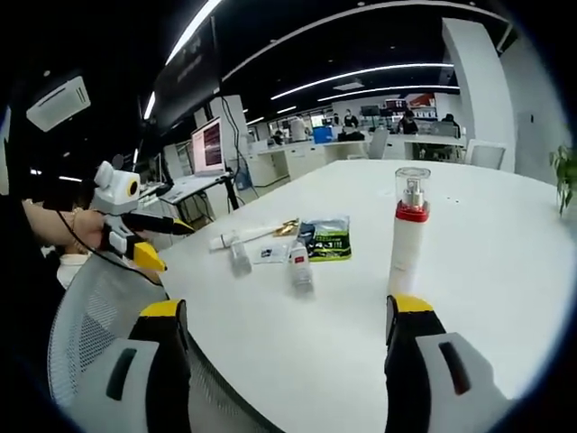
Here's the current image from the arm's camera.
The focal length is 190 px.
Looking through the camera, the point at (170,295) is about 31.6 centimeters away.
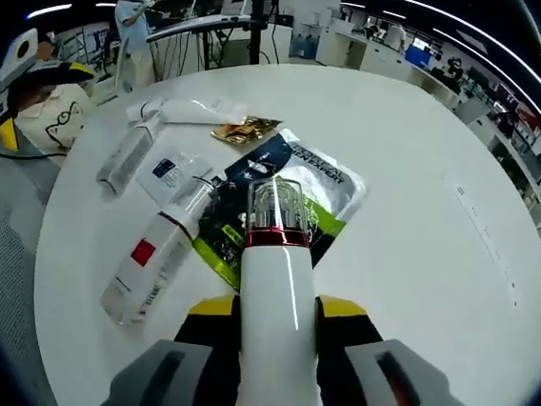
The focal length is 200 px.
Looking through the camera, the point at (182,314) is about 11.5 centimeters away.
